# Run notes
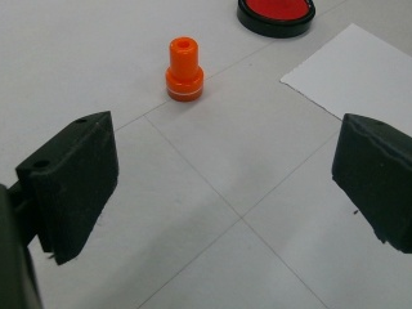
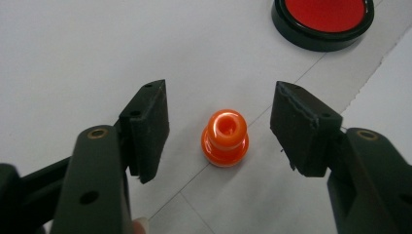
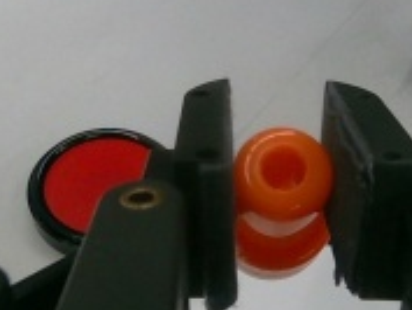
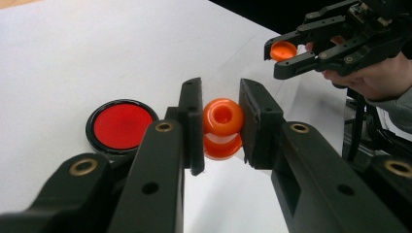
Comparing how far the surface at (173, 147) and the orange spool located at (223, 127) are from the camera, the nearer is the surface at (173, 147).
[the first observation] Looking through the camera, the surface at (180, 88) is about 18.4 centimeters away.
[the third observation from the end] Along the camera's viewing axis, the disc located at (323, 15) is 14.7 centimeters out.
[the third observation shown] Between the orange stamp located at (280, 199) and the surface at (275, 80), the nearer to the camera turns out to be the orange stamp located at (280, 199).
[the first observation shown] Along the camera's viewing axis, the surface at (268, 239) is 14.2 centimeters out.
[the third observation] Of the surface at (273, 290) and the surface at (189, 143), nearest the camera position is the surface at (189, 143).
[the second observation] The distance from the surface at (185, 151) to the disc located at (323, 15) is 13.4 centimeters.
